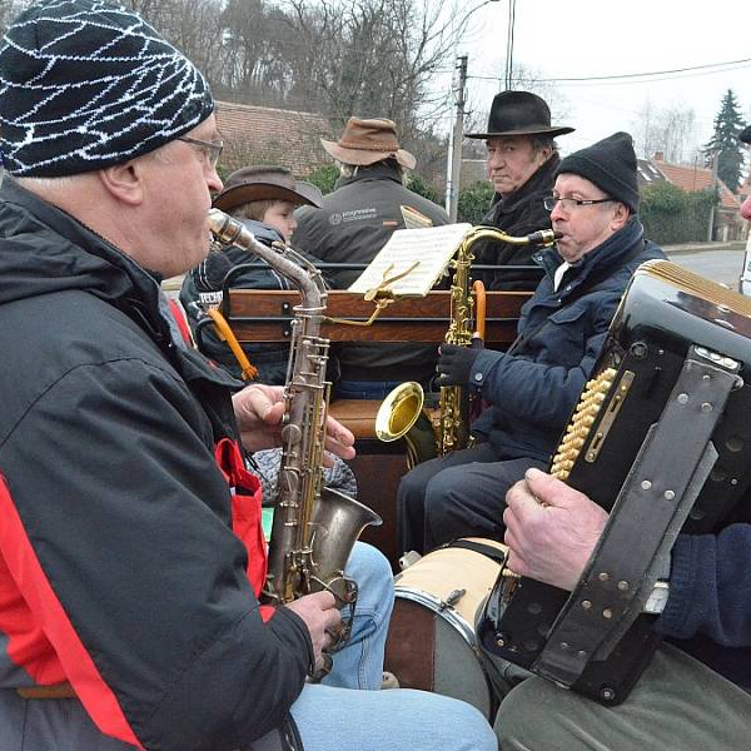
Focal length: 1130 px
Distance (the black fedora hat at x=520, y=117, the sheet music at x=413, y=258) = 0.79m
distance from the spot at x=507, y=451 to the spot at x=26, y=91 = 1.35m
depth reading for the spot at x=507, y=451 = 2.54m
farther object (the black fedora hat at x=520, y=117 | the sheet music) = The black fedora hat
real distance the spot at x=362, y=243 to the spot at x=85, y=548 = 1.79m
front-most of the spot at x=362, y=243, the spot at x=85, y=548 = The spot at x=85, y=548
